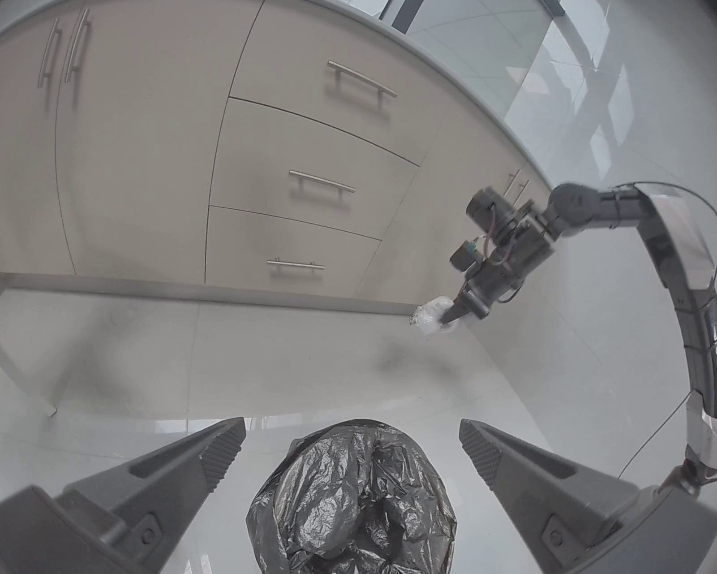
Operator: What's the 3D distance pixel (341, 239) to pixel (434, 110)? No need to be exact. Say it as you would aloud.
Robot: Forty centimetres.
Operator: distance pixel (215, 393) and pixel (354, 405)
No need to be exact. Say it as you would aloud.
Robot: Thirty-six centimetres.
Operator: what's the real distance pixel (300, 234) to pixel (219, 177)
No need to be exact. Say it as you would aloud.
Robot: Twenty-three centimetres.
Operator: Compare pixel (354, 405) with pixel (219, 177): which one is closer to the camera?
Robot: Pixel (219, 177).
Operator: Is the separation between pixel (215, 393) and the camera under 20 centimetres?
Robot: No.
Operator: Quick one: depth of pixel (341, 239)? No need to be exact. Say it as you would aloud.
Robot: Sixty-two centimetres.
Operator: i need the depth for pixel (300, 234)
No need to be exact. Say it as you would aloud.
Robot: Fifty-seven centimetres.
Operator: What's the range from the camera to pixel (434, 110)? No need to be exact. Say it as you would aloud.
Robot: Forty-six centimetres.
